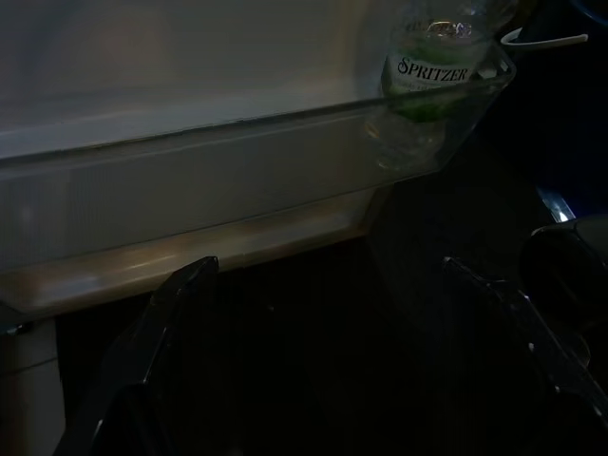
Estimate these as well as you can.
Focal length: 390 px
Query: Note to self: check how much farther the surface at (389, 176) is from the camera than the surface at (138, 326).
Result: 10.5 inches.
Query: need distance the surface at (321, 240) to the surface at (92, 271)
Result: 11.9 inches.
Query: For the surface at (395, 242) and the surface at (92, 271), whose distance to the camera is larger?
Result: The surface at (395, 242).
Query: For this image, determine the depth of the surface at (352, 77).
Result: 12.0 inches.
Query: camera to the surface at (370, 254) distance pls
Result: 24.1 inches.
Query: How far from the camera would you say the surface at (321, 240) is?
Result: 22.8 inches.
